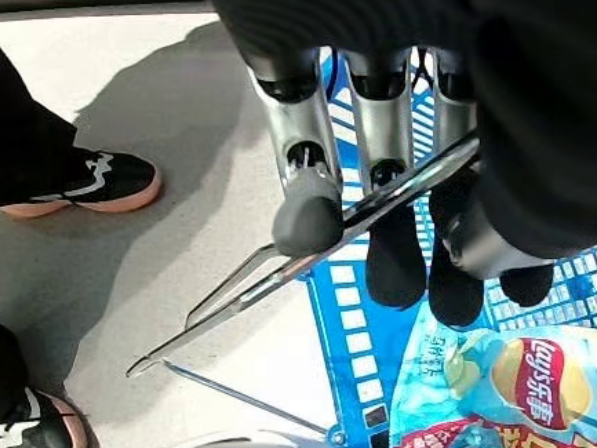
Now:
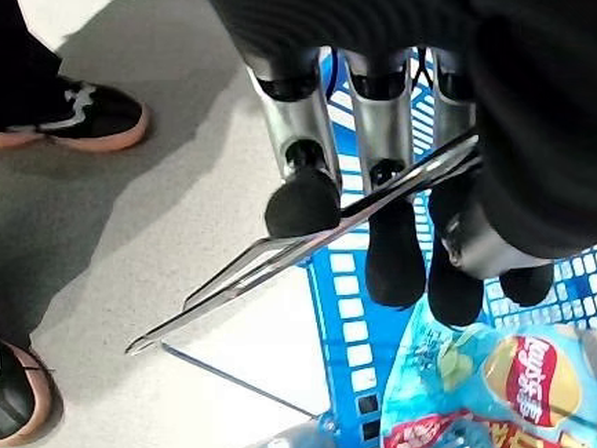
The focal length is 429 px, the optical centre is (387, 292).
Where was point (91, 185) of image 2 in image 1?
[114, 242]
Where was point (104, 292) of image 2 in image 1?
[130, 339]
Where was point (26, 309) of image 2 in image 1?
[61, 360]
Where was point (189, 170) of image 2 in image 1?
[200, 219]
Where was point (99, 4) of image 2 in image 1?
[108, 78]
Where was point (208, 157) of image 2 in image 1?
[217, 206]
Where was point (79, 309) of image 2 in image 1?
[108, 356]
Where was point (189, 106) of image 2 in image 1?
[196, 162]
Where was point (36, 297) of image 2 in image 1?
[70, 348]
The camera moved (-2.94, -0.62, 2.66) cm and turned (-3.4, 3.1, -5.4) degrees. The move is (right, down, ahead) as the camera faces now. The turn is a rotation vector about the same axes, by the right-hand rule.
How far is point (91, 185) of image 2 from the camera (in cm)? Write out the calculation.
In image 1: (114, 242)
Lens distortion: small
With the camera's turn undone = (114, 242) rotated by (3.4, -3.1, 5.4) degrees = (85, 186)
Disparity in x = 85 - 91 = -6 px, too small to triangulate
Depth ≈ 60.1 cm
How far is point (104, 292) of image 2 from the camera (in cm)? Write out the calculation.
In image 1: (130, 339)
Lens distortion: small
With the camera's turn undone = (130, 339) rotated by (3.4, -3.1, 5.4) degrees = (96, 288)
Disparity in x = 96 - 104 = -8 px, too small to triangulate
Depth ≈ 57.3 cm
